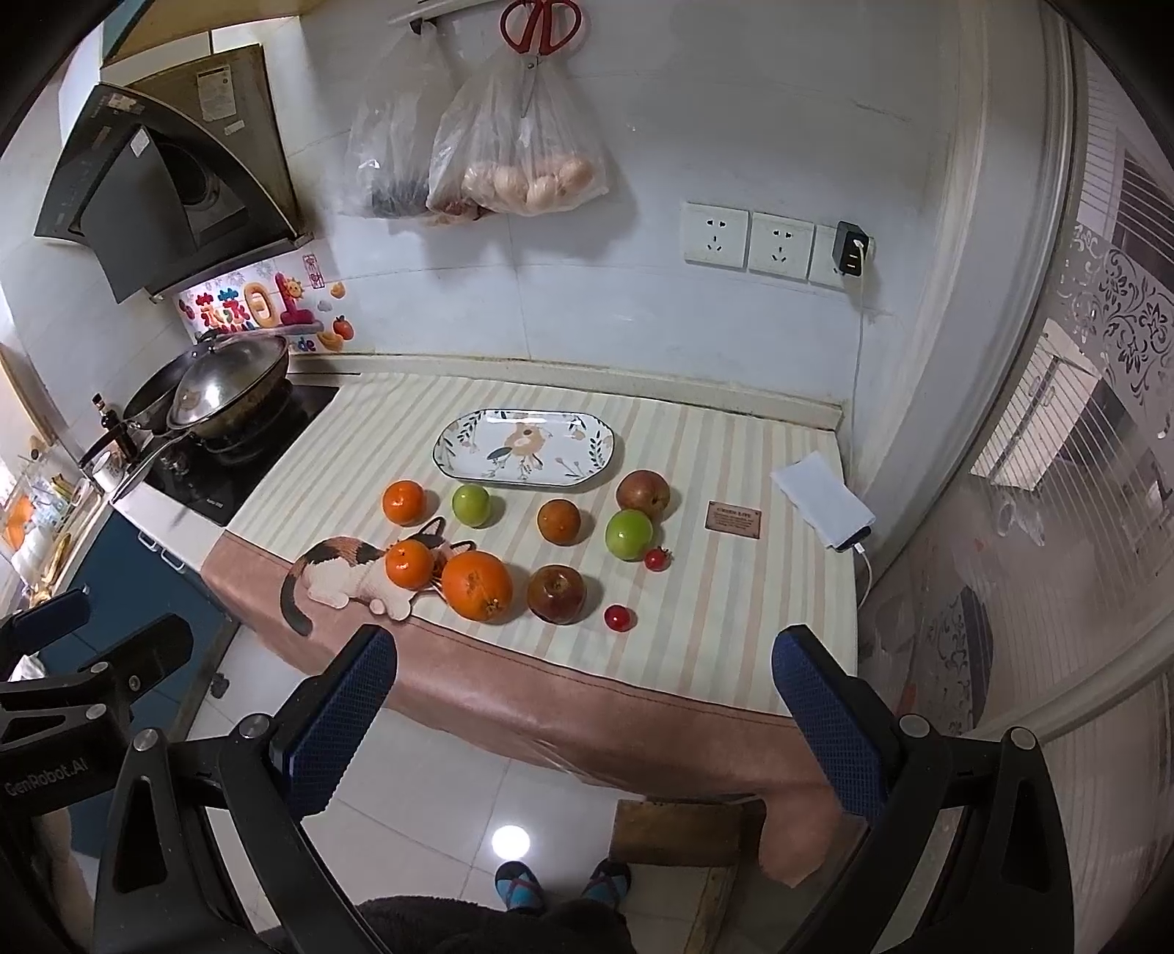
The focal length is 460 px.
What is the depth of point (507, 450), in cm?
69.0
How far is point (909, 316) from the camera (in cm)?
49.8
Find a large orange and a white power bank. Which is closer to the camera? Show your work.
Large orange: at (478, 585), depth ≈ 46.7 cm
White power bank: at (824, 501), depth ≈ 57.2 cm
Depths: 46.7 < 57.2
Closer to the camera: large orange
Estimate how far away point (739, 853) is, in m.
0.725
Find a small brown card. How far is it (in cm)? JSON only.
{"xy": [731, 518], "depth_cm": 58.5}
